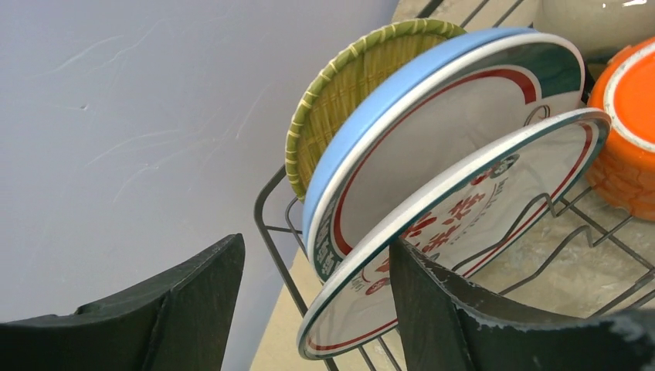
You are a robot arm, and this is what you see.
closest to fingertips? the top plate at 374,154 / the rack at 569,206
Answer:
the top plate
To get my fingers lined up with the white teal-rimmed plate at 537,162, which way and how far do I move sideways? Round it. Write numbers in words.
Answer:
right: eleven centimetres
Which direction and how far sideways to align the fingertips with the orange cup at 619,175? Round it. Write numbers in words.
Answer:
right: seventeen centimetres
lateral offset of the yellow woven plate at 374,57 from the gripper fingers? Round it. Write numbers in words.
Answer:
right: three centimetres
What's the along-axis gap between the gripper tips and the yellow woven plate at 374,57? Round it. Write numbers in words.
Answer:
twelve centimetres
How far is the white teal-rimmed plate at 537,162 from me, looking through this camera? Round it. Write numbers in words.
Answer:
seventeen centimetres
